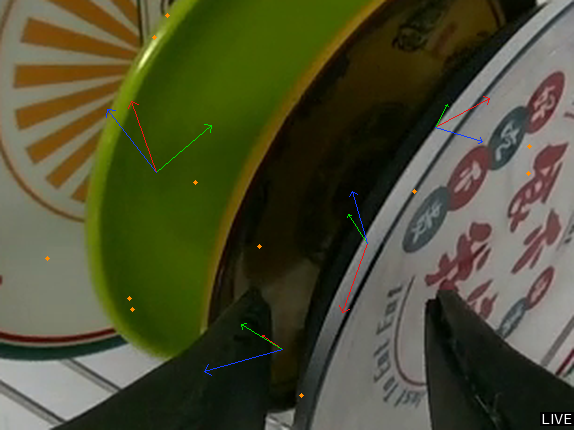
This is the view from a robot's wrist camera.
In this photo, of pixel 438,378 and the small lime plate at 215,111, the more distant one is the small lime plate at 215,111.
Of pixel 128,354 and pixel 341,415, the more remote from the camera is pixel 128,354.
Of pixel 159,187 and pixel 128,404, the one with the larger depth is pixel 159,187.
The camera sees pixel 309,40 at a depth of 19.4 centimetres.
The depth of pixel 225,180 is 19.7 centimetres.
